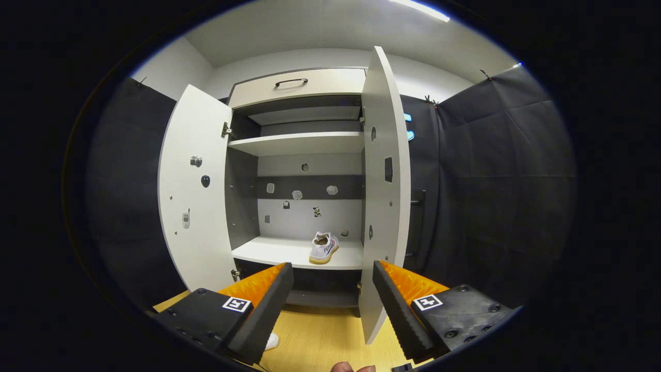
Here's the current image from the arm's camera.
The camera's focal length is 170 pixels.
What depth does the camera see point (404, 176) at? 7.7 in
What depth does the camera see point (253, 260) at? 18.9 in
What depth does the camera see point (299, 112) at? 24.0 in
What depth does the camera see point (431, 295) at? 2.5 in
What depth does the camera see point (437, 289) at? 2.8 in
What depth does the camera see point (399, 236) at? 7.7 in
